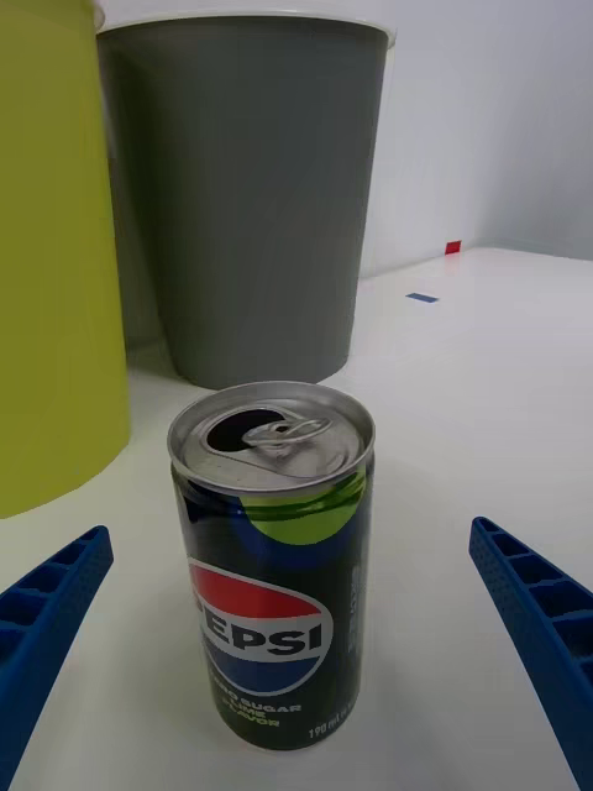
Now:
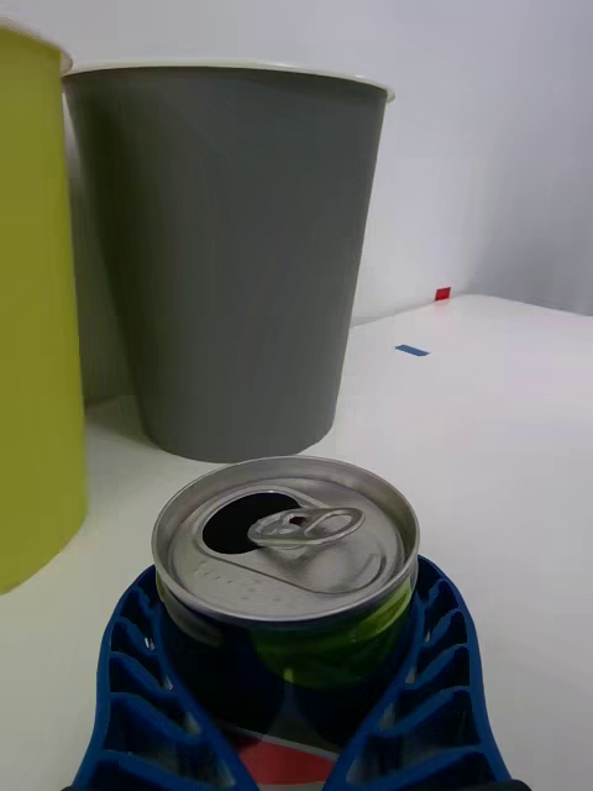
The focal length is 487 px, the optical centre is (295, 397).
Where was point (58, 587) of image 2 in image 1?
[110, 488]
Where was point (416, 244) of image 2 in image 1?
[426, 196]
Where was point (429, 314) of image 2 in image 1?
[440, 266]
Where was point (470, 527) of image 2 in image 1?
[471, 436]
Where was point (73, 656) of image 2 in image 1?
[128, 534]
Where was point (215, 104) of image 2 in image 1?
[229, 52]
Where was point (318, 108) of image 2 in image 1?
[322, 51]
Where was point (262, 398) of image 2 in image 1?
[280, 331]
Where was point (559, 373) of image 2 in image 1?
[564, 313]
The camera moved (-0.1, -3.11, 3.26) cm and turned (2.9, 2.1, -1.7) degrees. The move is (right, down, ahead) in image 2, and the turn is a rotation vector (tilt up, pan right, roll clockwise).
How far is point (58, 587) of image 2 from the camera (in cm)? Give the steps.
In image 1: (110, 488)
Lens distortion: small
With the camera's turn undone = (110, 488) rotated by (-2.9, -2.1, 1.7) degrees = (84, 509)
Shift in y = 509 − 587 = -78 px
Pixels from centre = 509 − 397 = 112 px
Depth = (focal length × move down − pixels from centre × move ahead) ÷ shift = (487 × (-3.11) − 112 × 3.26) ÷ (-78) = (-1514.57 − 365.12) ÷ (-78) = -1879.69 ÷ (-78) = 24.1 cm
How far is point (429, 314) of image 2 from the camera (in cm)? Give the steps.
In image 1: (440, 266)
Lens distortion: small
With the camera's turn undone = (440, 266) rotated by (-2.9, -2.1, 1.7) degrees = (423, 297)
Shift in y = 297 − 314 = -17 px
Pixels from centre = 297 − 397 = -100 px
Depth = (focal length × move down − pixels from centre × move ahead) ÷ shift = (487 × (-3.11) − (-100) × 3.26) ÷ (-17) = (-1514.57 − (-326)) ÷ (-17) = -1188.57 ÷ (-17) = 69.9 cm
